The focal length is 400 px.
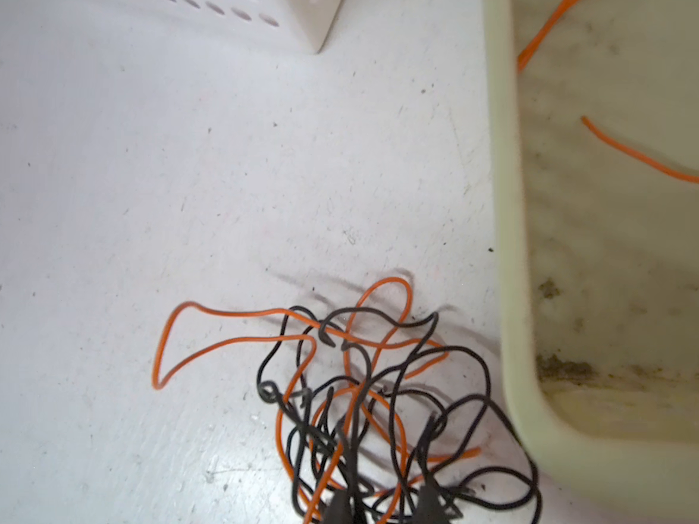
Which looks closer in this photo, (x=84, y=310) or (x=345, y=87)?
(x=345, y=87)

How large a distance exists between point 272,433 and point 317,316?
0.163 ft

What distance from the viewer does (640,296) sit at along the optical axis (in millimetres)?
131

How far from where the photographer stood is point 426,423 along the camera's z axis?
14.8 cm

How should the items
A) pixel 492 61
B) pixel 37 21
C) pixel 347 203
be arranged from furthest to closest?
pixel 37 21 → pixel 347 203 → pixel 492 61

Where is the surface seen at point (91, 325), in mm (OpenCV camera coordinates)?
(-128, 30, 209)

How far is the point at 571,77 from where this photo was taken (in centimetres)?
15.2

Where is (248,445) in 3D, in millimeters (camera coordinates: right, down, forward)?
(-42, 74, 171)

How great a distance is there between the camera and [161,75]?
224mm

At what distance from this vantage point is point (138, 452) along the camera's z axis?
0.188 m

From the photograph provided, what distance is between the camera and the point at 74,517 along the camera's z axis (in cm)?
19.3

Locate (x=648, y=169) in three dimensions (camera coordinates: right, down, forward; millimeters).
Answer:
(108, -31, 138)

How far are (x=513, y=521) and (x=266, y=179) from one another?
0.166 m

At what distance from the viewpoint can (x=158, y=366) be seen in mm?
192

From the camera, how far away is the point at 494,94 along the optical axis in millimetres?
78

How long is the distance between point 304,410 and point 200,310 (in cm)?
6.7

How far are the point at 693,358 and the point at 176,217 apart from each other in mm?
220

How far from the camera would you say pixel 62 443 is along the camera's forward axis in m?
0.202

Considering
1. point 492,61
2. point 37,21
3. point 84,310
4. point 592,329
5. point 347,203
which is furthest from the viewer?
point 37,21

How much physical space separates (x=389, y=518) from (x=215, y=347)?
0.100 meters

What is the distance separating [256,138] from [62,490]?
0.601ft

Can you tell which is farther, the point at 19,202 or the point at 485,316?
the point at 19,202
